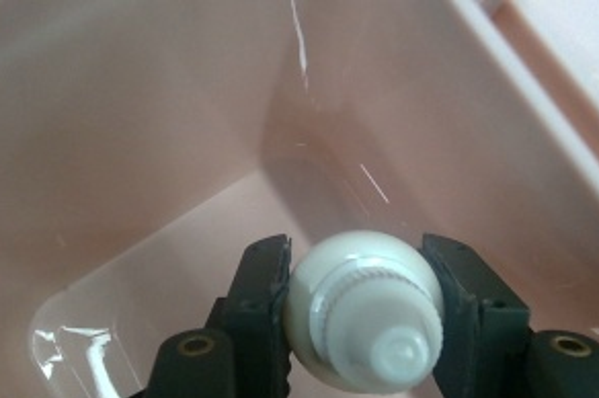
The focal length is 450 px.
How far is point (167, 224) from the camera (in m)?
0.187
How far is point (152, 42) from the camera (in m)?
0.096
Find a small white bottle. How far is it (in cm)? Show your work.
Location: (364, 294)
Edge pixels: (363, 232), (363, 392)
Span in pixels = 392 - 232 = 160 px
Actual span ~ 3.0 cm
Depth = focal length * actual span / span in pixels = 450 * 3.0 / 160 = 8.4 cm
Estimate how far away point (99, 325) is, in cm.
18.1
